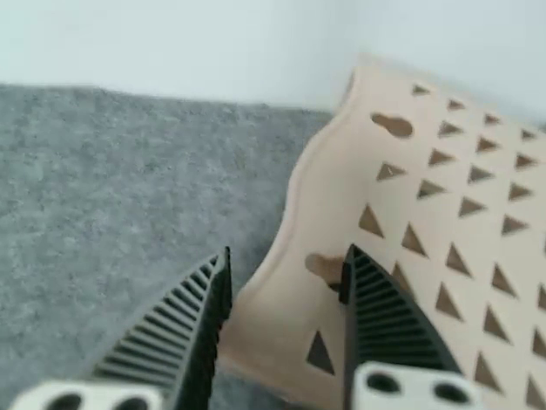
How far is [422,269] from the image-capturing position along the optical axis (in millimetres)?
154

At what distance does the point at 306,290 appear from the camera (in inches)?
5.60

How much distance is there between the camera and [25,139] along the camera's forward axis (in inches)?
8.07

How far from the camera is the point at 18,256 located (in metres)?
0.183

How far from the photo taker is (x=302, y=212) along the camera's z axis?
0.523 ft

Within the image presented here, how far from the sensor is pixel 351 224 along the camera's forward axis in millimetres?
160

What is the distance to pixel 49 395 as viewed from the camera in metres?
0.070

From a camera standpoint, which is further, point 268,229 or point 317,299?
point 268,229

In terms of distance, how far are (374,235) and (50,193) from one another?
15.7cm

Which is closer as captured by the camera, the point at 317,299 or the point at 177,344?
the point at 177,344

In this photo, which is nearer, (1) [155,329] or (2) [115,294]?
(1) [155,329]

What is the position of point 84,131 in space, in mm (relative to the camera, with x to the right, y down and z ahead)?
(-101, -39, 211)

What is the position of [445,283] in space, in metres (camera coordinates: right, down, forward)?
(0.066, 0.030, 0.153)

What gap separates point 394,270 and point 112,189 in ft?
0.461

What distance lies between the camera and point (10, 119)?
208 millimetres

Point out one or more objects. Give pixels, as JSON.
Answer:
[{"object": "triangle-punched basket", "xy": [448, 197]}, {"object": "plain pale wall", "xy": [170, 40]}]

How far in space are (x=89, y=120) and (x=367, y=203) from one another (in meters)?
0.154

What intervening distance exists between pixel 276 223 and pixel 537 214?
12.2cm
